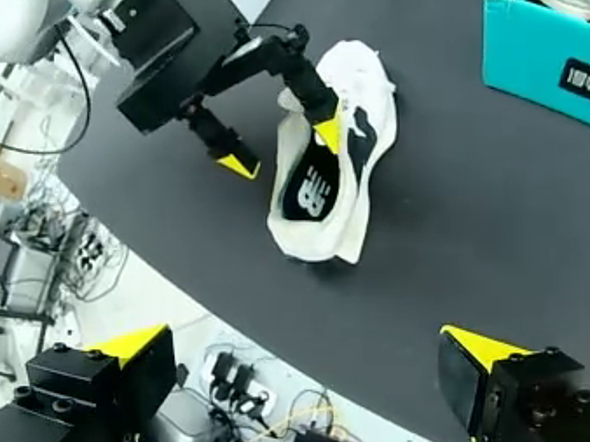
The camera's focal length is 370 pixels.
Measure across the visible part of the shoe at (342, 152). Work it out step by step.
Actual size ≈ 12.0 cm
Endpoints: (278, 146), (381, 156)
Apparent size = √((381 - 278)² + (156 - 146)²) = 103 px
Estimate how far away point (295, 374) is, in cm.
103.3
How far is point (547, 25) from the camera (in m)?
0.266
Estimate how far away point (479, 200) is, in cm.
38.5
